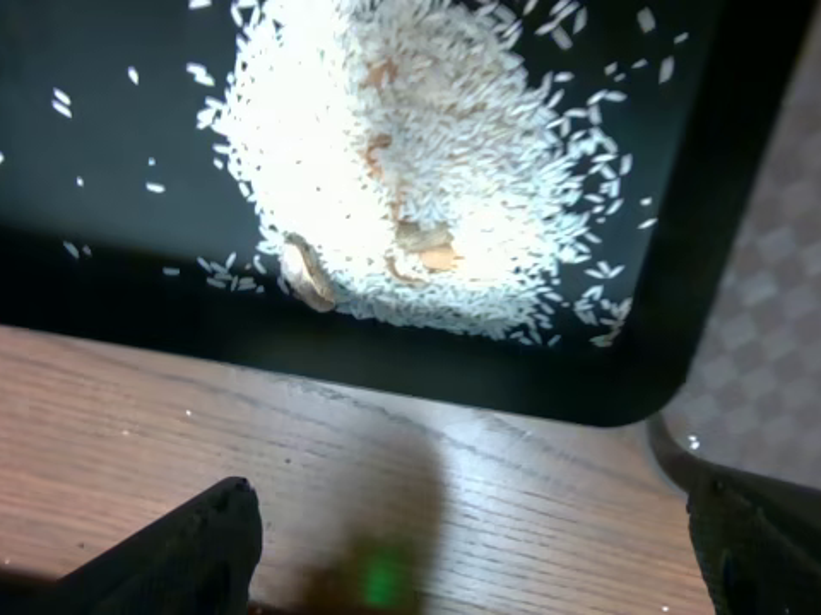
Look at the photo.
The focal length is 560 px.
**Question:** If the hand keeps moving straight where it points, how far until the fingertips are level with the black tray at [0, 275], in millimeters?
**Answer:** 103 mm

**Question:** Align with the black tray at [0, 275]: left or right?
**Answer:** Left

